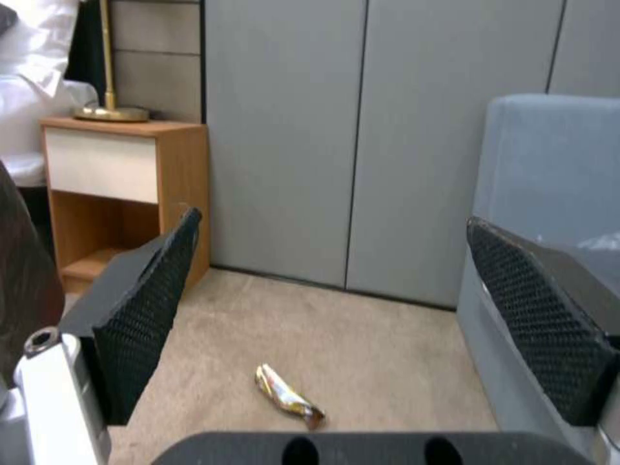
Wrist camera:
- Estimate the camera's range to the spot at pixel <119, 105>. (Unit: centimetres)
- Approximately 118.3 centimetres.
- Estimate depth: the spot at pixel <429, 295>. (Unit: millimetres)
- Approximately 1132 millimetres.
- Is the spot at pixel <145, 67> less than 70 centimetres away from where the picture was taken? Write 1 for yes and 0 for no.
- 0
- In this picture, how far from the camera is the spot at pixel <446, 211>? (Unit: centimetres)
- Approximately 105.6 centimetres.
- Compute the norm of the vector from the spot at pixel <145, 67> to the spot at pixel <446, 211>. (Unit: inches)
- Approximately 44.7 inches.
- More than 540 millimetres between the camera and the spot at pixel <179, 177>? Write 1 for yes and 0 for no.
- 1
